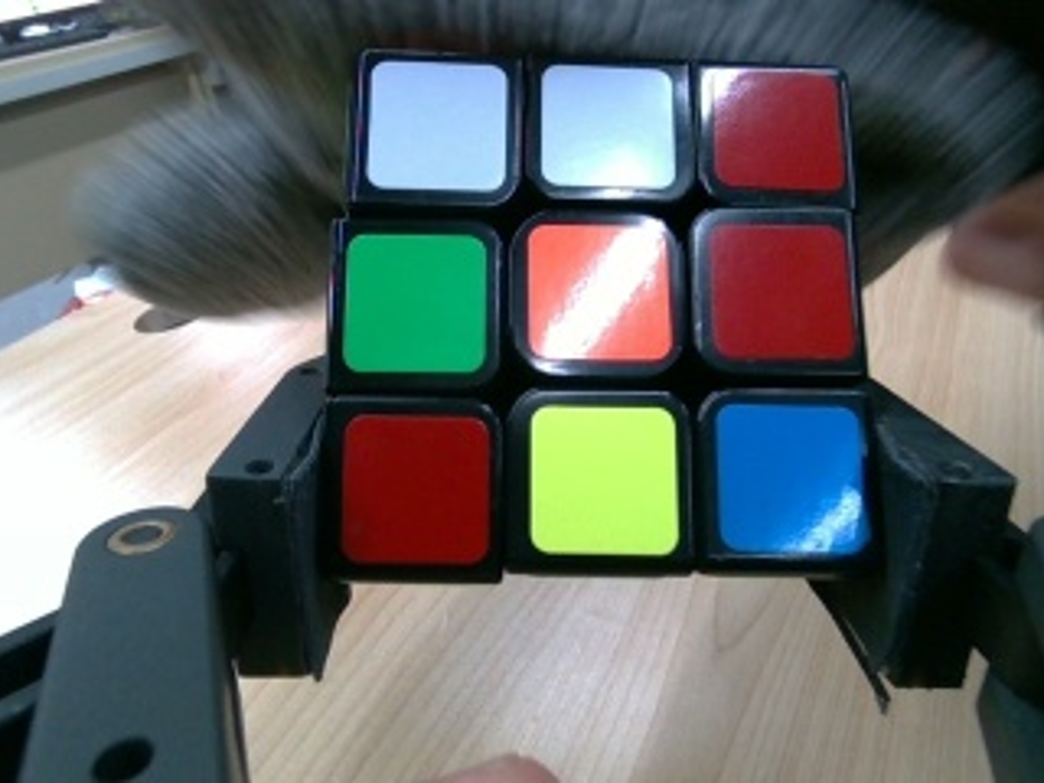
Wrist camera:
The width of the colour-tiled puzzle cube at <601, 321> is 6.2 centimetres.
